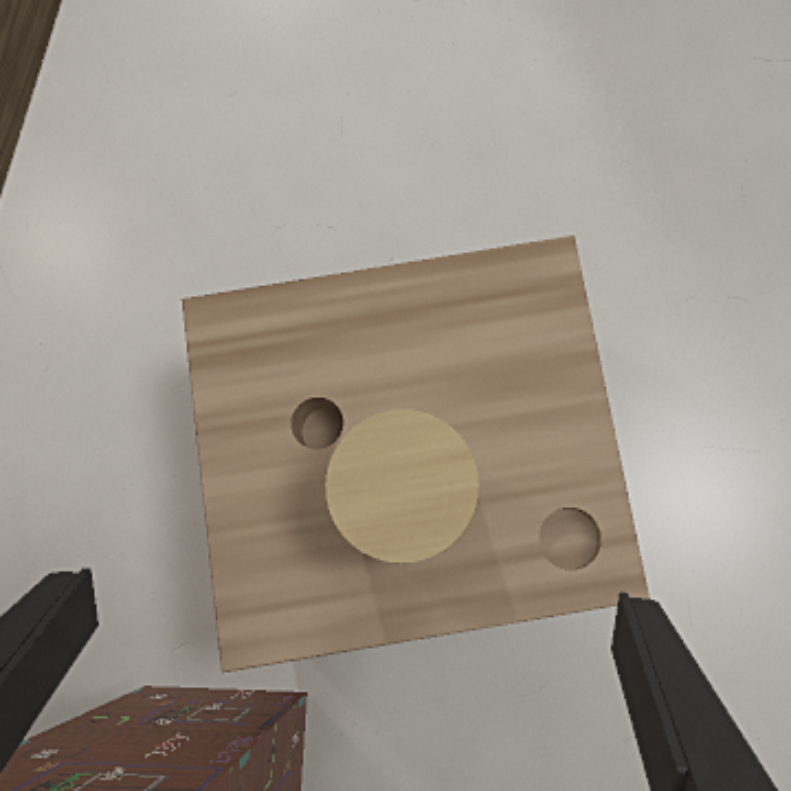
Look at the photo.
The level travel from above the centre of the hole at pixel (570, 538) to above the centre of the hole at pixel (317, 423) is 7.1 cm.
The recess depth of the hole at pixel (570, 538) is 0.5 cm.
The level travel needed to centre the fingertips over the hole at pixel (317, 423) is 4.5 cm.
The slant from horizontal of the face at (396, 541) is 0 degrees.
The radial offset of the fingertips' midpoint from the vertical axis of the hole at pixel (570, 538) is 4.3 cm.
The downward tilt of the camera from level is 78 degrees.
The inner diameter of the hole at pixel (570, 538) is 1.6 cm.
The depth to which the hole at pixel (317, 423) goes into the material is 1.6 cm.
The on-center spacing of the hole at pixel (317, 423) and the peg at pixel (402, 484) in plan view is 3.1 cm.
